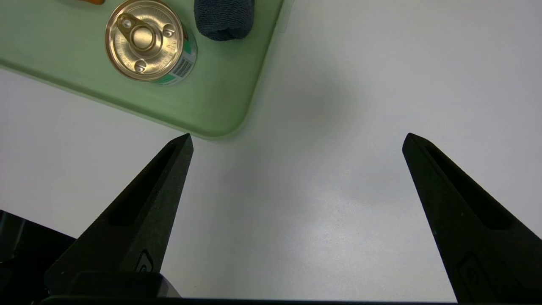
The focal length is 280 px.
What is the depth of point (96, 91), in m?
0.260
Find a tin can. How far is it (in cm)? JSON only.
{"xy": [151, 48], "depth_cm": 21.7}
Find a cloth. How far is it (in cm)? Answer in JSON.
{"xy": [225, 16], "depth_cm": 19.9}
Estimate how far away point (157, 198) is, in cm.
8.3
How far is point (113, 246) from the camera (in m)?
0.066
